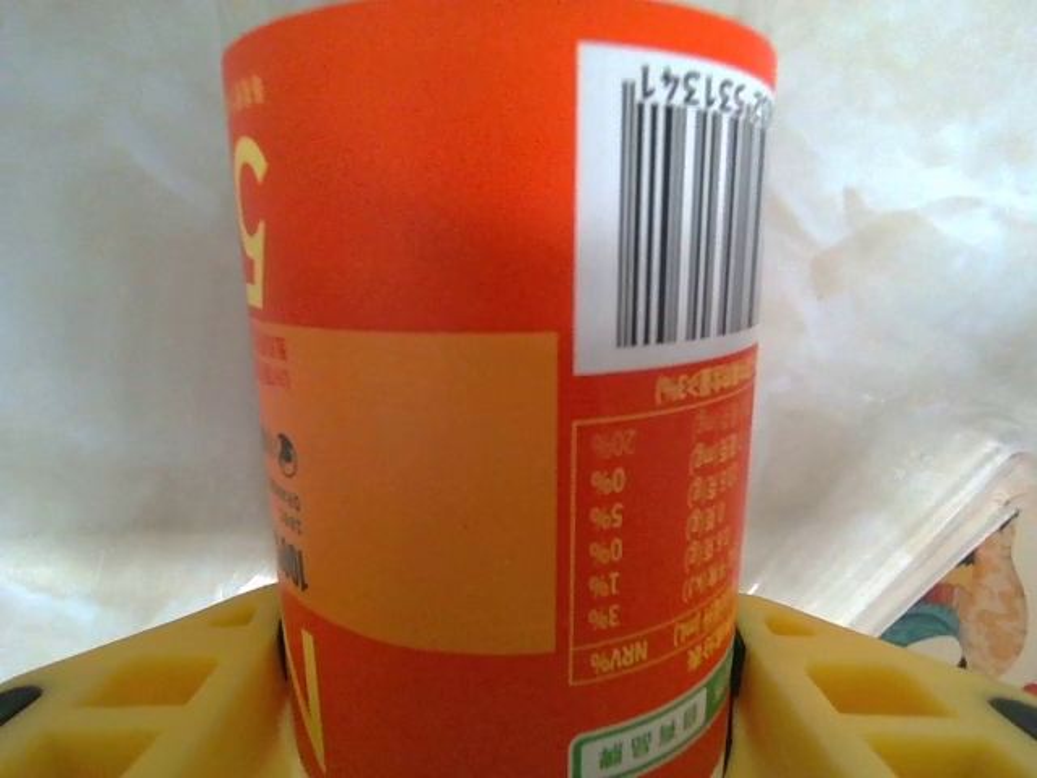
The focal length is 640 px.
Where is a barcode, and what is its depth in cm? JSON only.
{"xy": [689, 219], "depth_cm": 5.5}
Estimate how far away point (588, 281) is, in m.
0.052
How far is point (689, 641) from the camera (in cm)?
6.4
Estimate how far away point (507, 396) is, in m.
0.052
